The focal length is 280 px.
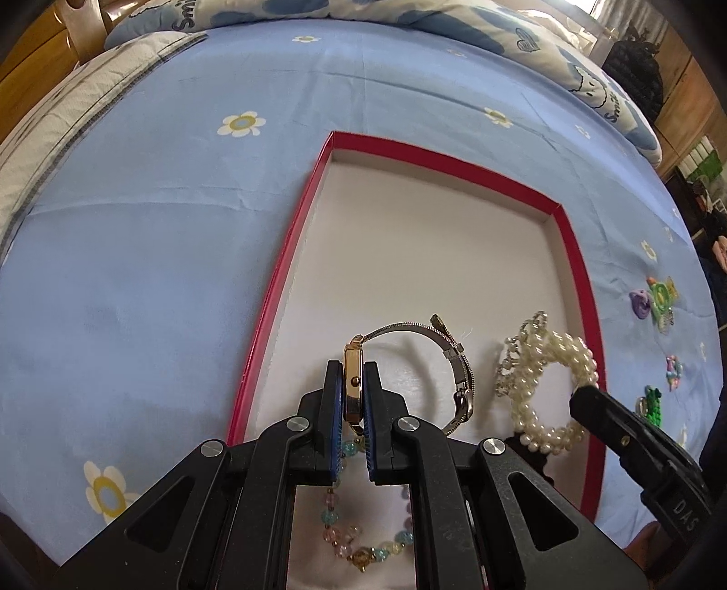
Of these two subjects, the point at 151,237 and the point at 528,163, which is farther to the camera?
the point at 528,163

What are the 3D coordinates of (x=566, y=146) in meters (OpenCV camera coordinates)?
(0.346, -0.246, 0.298)

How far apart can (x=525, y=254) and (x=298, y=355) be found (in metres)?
0.185

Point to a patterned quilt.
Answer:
[410, 11]

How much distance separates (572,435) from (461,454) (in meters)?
0.095

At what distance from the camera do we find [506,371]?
140mm

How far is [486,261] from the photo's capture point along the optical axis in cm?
18.1

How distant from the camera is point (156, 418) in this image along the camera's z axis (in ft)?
0.366

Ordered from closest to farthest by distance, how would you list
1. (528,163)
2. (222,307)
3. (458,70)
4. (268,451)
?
1. (268,451)
2. (222,307)
3. (528,163)
4. (458,70)

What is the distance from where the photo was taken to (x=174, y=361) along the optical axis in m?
0.126

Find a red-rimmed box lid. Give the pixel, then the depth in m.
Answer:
(273, 289), 0.128 m

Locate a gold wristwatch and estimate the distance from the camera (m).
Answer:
(352,386), 0.106 m

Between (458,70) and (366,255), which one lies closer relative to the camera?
(366,255)

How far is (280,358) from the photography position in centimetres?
13.7

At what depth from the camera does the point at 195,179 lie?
179mm

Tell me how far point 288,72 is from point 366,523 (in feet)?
1.424

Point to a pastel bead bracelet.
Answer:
(364, 539)

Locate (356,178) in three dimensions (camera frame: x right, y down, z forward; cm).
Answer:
(0.5, -9.0, 19.6)

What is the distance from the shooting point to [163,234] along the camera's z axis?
15.6 cm

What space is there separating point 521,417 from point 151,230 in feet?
0.843

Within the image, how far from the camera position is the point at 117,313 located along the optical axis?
0.130 meters
